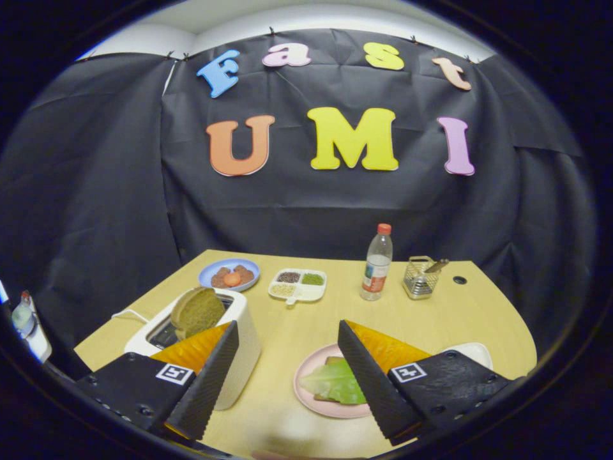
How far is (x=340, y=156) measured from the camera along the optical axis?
772 mm

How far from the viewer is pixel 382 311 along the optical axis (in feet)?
1.470

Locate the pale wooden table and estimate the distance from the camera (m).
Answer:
(454, 313), 0.387 m

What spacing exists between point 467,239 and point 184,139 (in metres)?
1.455

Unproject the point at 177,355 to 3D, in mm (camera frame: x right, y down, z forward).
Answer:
(-72, 82, 77)

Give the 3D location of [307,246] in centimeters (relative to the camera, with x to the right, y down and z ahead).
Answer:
(0.4, 8.2, 87.2)

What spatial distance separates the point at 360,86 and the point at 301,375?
108.6 cm

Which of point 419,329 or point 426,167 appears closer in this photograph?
point 419,329

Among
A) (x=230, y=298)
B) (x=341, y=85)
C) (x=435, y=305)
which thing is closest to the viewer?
(x=230, y=298)

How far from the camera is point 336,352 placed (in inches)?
12.30

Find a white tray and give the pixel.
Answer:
(477, 350)

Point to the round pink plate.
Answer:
(301, 393)

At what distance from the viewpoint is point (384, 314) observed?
1.436 feet

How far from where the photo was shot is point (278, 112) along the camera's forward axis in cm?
73.2

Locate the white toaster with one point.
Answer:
(245, 345)

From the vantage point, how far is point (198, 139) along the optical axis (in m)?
0.772

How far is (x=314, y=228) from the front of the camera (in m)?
0.847

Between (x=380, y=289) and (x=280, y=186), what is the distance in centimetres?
58.5

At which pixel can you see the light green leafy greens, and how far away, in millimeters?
(336, 382), 240 millimeters

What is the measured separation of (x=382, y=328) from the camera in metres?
0.390

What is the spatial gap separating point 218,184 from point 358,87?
798mm

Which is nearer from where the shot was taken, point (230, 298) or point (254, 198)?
point (230, 298)
